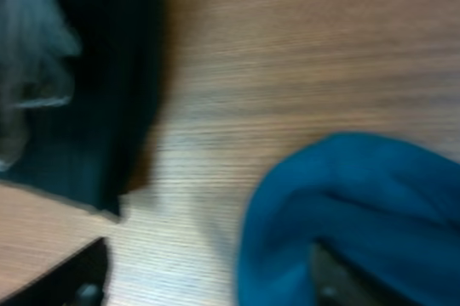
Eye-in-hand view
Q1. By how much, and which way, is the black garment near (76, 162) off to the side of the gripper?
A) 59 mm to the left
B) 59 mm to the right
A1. A

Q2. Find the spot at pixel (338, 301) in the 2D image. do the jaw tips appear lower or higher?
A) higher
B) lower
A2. A

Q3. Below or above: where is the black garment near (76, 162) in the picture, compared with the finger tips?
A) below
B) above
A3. B

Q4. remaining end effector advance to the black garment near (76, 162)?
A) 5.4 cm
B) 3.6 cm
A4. B

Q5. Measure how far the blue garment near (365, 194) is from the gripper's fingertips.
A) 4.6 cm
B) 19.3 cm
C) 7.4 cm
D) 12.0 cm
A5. C

